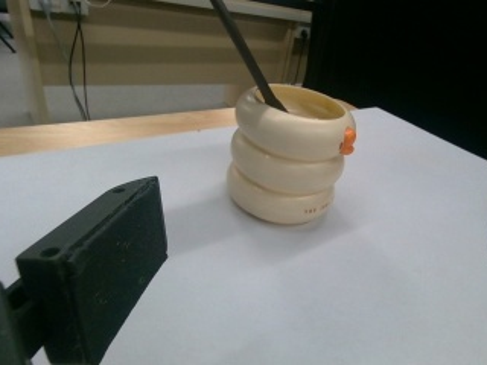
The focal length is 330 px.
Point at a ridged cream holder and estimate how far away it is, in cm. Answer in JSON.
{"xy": [291, 146], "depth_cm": 24.8}
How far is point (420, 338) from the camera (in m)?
0.225
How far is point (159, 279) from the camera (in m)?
0.220
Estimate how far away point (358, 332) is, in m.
0.219
